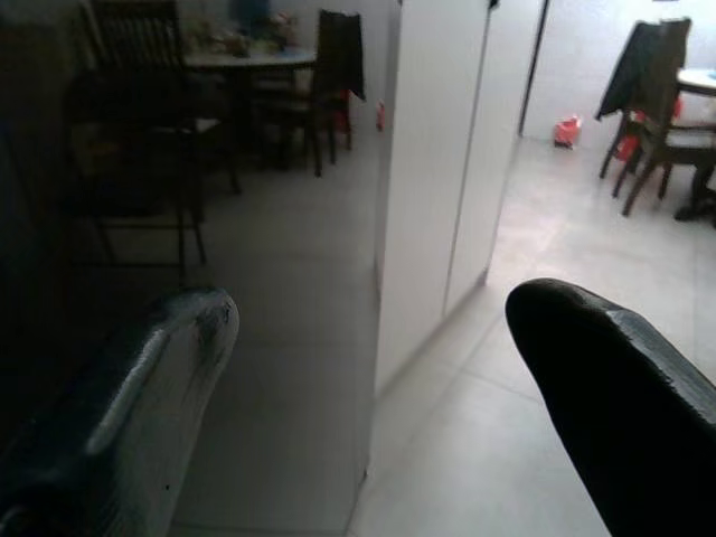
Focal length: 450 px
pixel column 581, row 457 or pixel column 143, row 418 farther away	pixel column 581, row 457
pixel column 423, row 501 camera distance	91.7 centimeters
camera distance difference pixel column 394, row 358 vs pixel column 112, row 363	92.3 centimeters
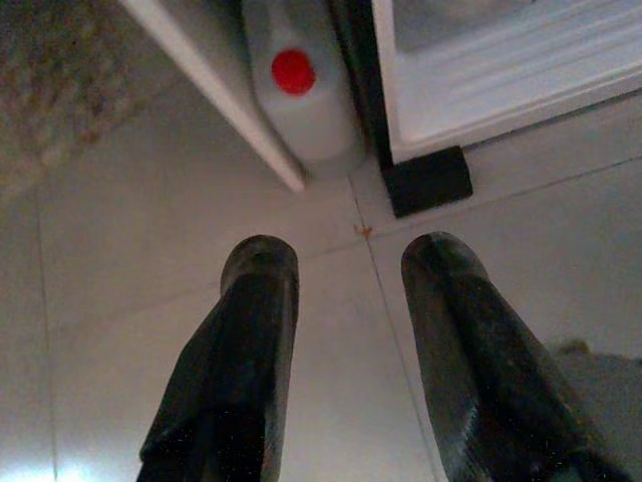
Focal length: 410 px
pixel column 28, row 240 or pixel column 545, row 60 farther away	pixel column 28, row 240
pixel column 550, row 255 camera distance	53.0 centimeters
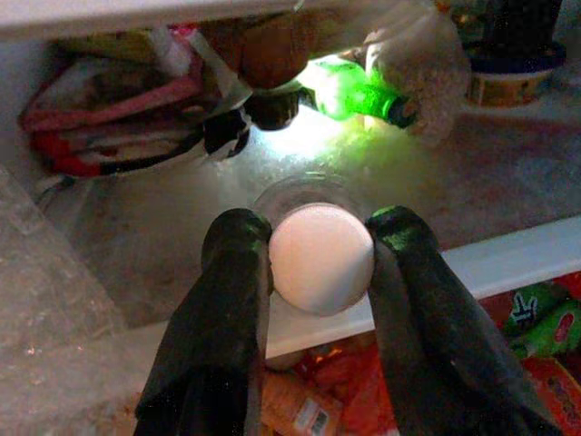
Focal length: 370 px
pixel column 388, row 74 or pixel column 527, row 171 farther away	pixel column 388, row 74
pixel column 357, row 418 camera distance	32.1 centimeters
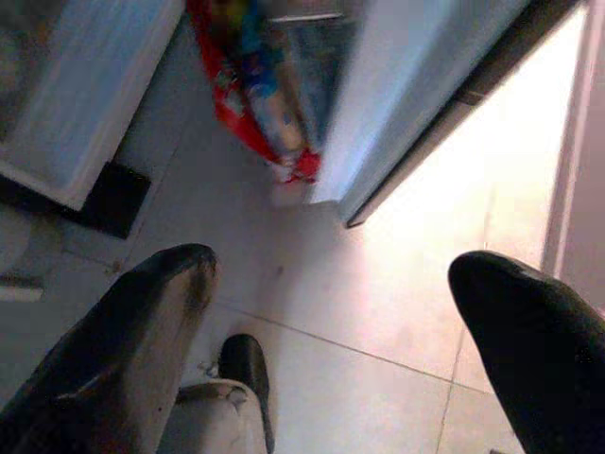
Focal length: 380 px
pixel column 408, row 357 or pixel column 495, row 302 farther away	pixel column 408, row 357
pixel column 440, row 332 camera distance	63.2 centimeters
